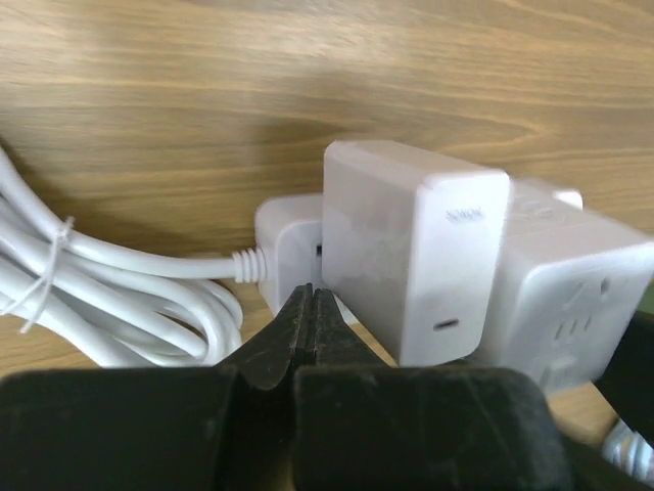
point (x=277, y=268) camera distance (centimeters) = 14.6
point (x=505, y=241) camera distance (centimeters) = 11.4
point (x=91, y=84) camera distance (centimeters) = 12.7
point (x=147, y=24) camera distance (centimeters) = 12.6
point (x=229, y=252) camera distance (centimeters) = 17.0
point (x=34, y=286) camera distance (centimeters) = 12.4
